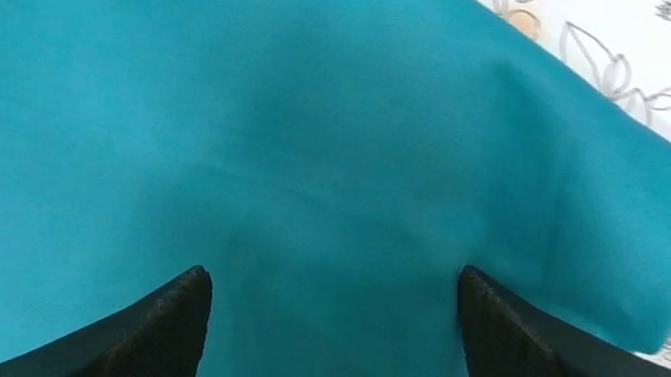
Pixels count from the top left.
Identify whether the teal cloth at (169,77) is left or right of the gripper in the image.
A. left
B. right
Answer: A
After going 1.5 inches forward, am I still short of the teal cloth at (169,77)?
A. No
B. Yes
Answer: B
